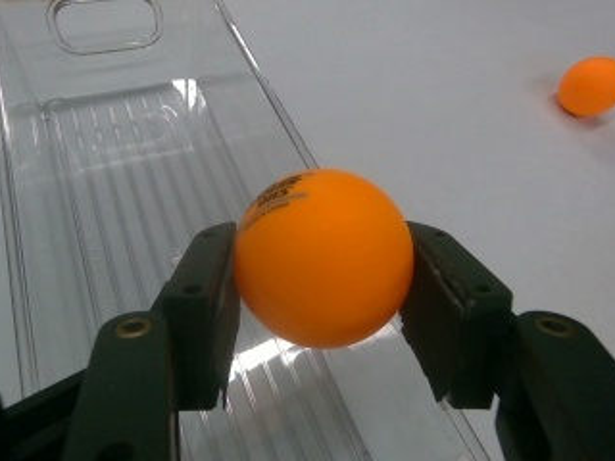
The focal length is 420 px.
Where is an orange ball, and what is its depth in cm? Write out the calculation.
Location: (594, 83)
Edge pixels: (592, 58), (592, 114)
Size in pixels = 114 − 58 = 56 px
Physical size ≈ 3.7 cm
Depth = focal length × physical size ÷ size in pixels = 420 × 3.7 ÷ 56 = 27.8 cm
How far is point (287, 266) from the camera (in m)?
0.075
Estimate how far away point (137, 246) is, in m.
0.203
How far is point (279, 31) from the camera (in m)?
0.306
